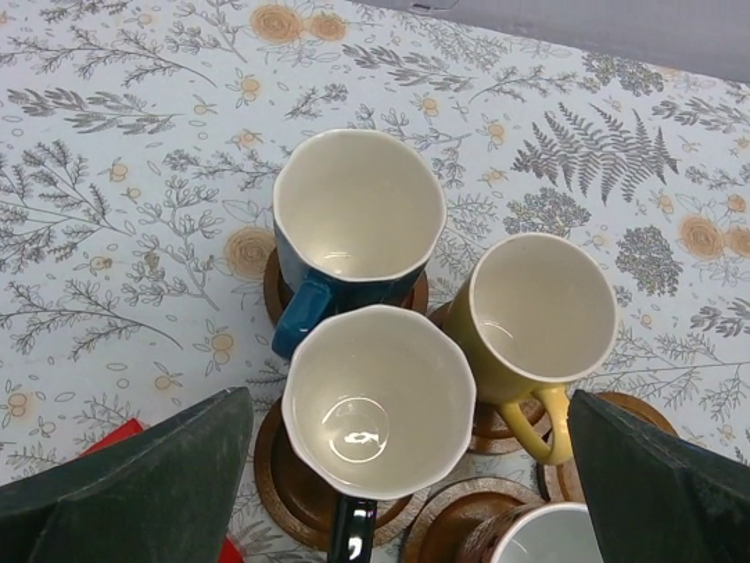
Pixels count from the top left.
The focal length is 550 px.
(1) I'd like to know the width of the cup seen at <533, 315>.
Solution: 7.8 cm
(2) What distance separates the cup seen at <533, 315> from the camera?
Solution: 31.9 cm
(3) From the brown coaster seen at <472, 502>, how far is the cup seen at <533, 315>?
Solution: 12.1 cm
